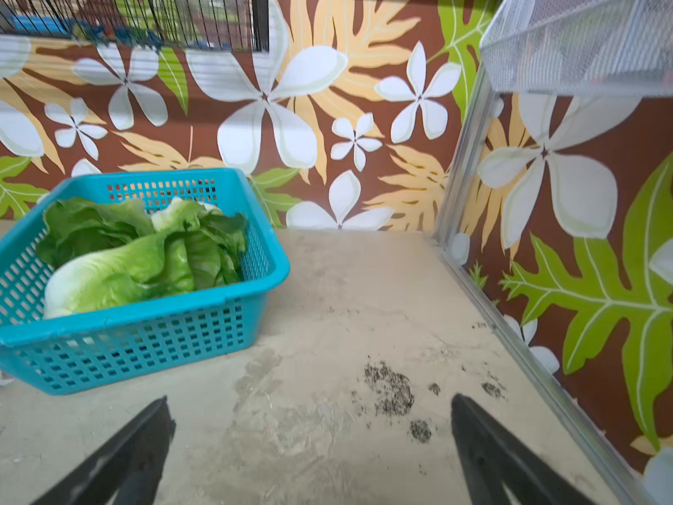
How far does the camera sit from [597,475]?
0.835 ft

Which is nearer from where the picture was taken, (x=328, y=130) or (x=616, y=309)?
(x=616, y=309)

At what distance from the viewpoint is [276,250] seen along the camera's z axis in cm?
28.5

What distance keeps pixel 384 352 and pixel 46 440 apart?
1.039ft

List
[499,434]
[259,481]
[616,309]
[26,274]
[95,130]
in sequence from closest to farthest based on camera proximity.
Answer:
[499,434] < [259,481] < [26,274] < [616,309] < [95,130]

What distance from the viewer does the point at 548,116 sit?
409mm

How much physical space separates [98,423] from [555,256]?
53.3 centimetres

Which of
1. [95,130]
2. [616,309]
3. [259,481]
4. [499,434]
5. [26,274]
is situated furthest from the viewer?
[95,130]

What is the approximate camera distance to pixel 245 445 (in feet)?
0.753

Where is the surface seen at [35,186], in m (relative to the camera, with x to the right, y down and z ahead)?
(-0.592, -0.121, 0.498)

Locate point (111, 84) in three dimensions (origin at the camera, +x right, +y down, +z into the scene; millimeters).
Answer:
(-382, -265, 440)

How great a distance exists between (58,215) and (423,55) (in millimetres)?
561

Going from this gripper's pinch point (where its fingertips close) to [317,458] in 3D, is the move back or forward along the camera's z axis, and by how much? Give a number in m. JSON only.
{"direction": "forward", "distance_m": 0.134}

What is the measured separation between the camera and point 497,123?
50.8 cm

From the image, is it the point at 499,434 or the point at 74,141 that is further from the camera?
the point at 74,141

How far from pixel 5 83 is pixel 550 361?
0.922m

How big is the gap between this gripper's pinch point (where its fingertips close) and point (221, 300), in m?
0.149

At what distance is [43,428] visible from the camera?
0.215m

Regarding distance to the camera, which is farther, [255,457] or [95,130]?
[95,130]

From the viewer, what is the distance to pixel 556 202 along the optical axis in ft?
1.291

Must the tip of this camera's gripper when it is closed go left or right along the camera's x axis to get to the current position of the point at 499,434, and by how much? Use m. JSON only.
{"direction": "right", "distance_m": 0.052}

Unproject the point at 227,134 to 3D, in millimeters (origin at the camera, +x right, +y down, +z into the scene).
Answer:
(-203, -203, 502)

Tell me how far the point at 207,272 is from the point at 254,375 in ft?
0.364

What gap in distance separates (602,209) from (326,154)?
1.290 ft

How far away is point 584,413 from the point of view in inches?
14.13

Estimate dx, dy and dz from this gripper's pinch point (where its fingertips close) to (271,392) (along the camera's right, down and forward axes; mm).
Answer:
(-55, 76, 176)

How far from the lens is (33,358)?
0.194 m
